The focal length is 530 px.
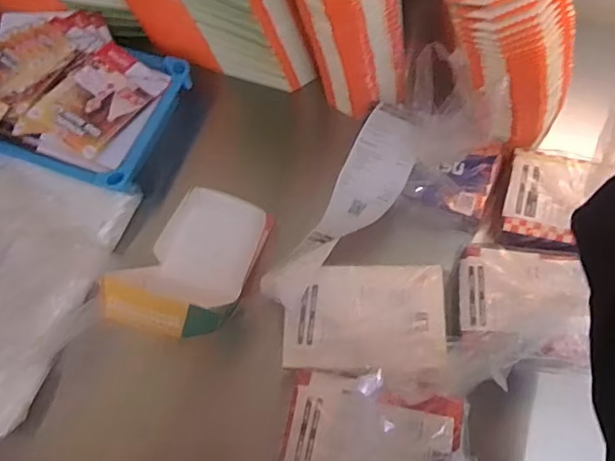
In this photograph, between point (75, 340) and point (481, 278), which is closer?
point (481, 278)

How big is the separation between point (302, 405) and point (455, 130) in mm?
328

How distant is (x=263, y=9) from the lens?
0.601 meters

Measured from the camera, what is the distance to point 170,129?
0.744 m

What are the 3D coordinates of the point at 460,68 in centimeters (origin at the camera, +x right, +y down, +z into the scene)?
(15.4, -16.2, 50.6)

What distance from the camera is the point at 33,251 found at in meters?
0.613

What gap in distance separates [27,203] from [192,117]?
234 mm

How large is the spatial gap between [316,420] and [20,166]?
49.6cm

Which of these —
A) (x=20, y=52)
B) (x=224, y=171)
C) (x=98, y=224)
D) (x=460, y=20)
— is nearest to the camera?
(x=460, y=20)

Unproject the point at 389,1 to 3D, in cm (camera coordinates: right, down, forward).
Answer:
(8.6, -23.8, 52.7)

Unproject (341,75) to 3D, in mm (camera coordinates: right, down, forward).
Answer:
(43, -194, 646)

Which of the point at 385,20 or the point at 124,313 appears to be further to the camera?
the point at 124,313

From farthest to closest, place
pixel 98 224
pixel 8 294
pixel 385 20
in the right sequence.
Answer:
pixel 98 224 > pixel 8 294 > pixel 385 20

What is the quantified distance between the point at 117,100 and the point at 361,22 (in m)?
0.346

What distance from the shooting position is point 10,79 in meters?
0.747

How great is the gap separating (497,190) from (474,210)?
64mm

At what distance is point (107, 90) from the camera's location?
0.704 meters

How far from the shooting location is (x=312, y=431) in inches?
21.90

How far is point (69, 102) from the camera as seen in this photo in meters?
0.698

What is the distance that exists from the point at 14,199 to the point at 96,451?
1.084ft

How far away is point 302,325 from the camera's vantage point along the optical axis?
0.590 metres

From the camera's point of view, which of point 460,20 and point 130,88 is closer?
point 460,20

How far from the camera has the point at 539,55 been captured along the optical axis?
483 mm
